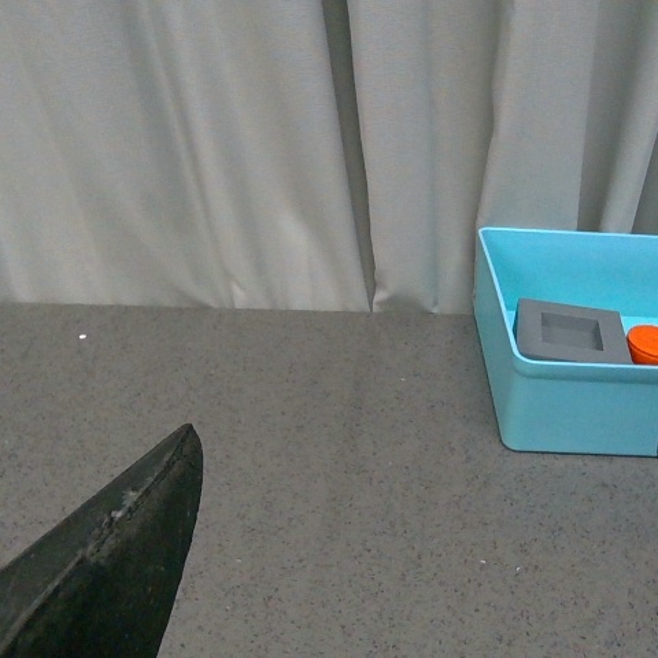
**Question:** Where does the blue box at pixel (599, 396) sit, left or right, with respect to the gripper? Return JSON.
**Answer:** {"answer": "right"}

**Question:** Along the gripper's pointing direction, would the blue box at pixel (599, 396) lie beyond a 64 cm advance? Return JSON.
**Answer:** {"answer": false}

